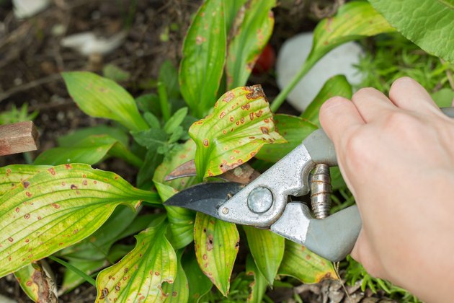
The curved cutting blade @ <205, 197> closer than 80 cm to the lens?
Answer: yes
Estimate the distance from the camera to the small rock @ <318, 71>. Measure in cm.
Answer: about 62.4 cm
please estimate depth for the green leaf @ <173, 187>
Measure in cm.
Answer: about 51.1 cm
